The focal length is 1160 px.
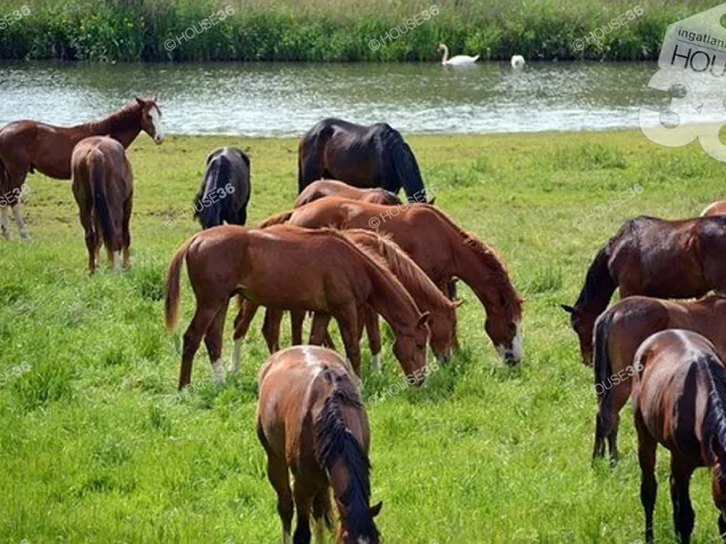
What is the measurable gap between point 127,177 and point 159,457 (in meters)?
7.22

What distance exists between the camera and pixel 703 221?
10031mm

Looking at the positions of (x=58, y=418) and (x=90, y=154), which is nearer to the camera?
(x=58, y=418)

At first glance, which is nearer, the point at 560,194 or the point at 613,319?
the point at 613,319

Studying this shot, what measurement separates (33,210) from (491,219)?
7068 mm

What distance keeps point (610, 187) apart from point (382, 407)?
1019cm

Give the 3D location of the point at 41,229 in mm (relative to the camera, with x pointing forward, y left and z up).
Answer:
(16750, 4627, 612)

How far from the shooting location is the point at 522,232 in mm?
14938

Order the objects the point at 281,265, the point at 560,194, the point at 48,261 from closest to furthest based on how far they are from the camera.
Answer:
1. the point at 281,265
2. the point at 48,261
3. the point at 560,194

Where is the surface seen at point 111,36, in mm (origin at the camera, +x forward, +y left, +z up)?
(34281, 7399, 6931)

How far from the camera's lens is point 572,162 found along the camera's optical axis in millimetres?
20266

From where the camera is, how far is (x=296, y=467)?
6.03m

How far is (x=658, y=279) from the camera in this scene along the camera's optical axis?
32.9 feet

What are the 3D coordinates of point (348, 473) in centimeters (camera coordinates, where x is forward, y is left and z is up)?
(554, 7, -96)

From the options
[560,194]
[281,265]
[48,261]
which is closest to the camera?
[281,265]

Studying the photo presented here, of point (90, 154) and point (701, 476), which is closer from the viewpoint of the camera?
point (701, 476)

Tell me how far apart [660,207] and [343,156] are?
4398 millimetres

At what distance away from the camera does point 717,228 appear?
32.6ft

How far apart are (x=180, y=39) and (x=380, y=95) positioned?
7459 millimetres

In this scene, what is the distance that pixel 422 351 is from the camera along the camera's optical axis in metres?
9.38

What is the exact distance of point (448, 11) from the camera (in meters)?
36.6

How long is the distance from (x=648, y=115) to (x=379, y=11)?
38.0 ft

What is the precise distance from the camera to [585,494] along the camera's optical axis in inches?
283
